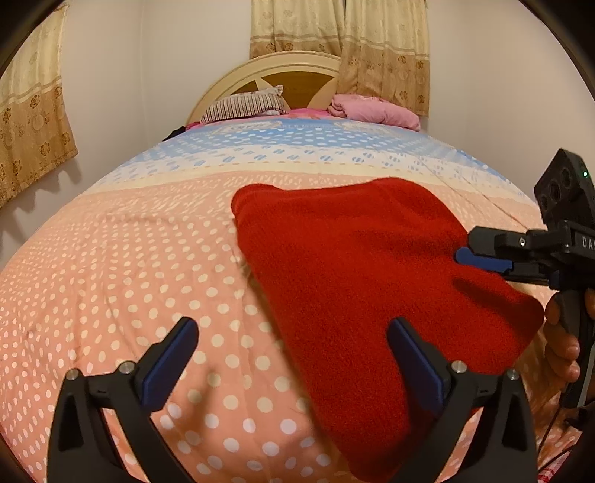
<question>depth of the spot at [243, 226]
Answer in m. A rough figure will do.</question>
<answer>The depth is 0.19m.</answer>
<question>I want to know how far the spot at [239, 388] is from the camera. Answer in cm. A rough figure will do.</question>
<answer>Roughly 12cm.</answer>
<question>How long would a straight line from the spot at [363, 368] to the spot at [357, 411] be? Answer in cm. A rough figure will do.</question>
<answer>That's roughly 2cm.</answer>
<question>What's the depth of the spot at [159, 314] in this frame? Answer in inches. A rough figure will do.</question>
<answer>6in from the camera.</answer>
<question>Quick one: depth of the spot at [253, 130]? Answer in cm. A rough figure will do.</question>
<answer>Depth: 86cm.</answer>
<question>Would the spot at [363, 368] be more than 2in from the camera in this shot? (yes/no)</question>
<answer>yes</answer>
